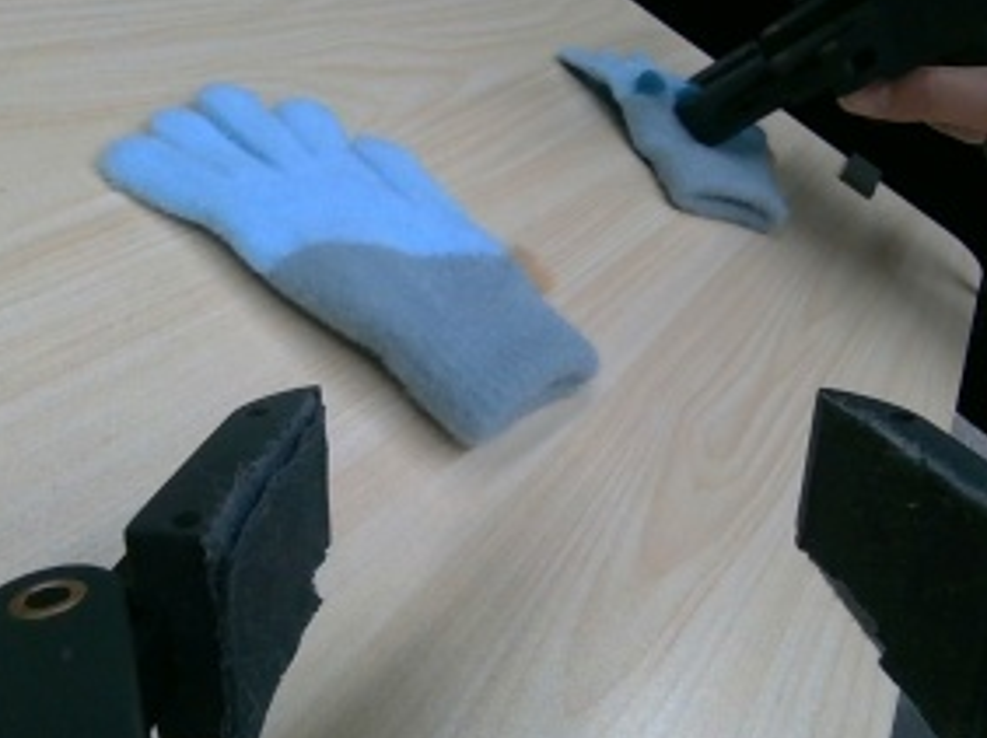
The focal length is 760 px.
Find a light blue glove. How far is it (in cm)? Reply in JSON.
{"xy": [719, 183], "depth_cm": 31.2}
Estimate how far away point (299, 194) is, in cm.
20.1
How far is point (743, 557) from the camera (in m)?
0.20
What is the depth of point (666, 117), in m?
0.33
